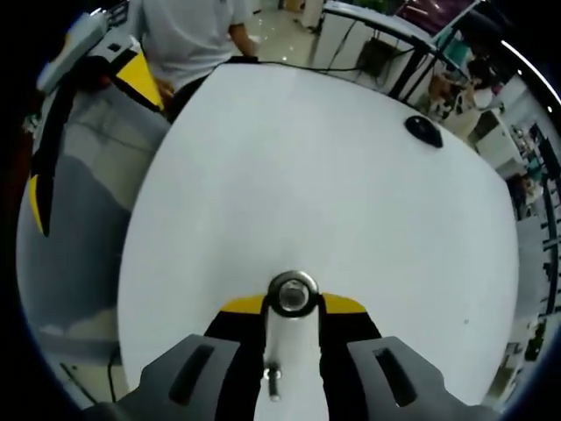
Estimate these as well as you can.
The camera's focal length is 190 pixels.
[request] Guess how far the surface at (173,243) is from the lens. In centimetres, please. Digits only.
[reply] 18.3
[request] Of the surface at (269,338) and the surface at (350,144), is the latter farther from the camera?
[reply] yes
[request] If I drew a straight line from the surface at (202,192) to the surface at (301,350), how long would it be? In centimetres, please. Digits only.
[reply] 21.5
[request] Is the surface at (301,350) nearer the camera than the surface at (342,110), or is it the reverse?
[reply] surface at (301,350)
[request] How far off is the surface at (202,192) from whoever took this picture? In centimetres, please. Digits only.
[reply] 20.4
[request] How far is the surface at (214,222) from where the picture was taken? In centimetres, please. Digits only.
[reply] 19.6
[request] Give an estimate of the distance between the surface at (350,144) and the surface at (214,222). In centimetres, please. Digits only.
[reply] 21.3
